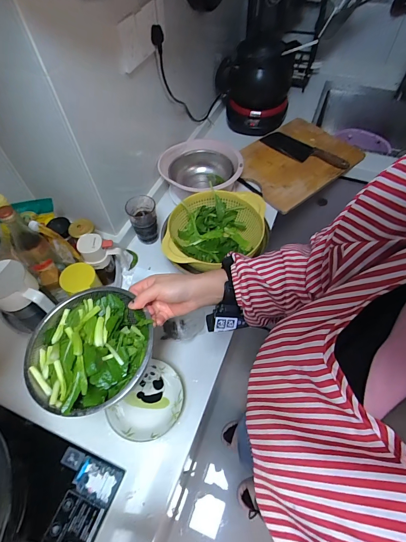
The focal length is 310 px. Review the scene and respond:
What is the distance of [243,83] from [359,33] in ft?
1.738

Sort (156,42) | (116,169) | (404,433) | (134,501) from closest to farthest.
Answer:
(404,433), (134,501), (156,42), (116,169)

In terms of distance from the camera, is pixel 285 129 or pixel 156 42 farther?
pixel 285 129

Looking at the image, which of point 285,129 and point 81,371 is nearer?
point 81,371

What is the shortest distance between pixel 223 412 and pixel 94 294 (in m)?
0.950

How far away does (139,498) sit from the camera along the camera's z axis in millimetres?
548

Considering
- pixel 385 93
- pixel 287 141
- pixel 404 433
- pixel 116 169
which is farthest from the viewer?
pixel 385 93

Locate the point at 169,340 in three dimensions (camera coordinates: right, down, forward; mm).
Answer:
(-75, 155, 683)

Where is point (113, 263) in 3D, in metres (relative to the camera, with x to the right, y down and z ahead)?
(-0.217, -0.017, 0.744)

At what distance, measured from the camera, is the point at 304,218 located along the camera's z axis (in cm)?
118.9

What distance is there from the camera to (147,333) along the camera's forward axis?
453 mm

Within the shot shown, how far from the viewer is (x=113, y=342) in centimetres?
44.6

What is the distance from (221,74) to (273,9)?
301 mm

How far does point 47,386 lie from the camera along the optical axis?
43.1 centimetres

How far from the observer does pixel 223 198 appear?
817 millimetres

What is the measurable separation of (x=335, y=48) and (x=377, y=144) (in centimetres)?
41.0

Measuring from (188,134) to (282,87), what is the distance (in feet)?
1.206

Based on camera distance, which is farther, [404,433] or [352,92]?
[352,92]

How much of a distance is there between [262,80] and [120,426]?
3.564 ft

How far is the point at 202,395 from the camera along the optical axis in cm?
64.1

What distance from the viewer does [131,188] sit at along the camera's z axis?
0.971 metres

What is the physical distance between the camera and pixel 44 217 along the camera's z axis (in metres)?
0.727

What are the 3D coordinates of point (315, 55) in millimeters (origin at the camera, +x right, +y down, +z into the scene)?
(445, -854, 1214)
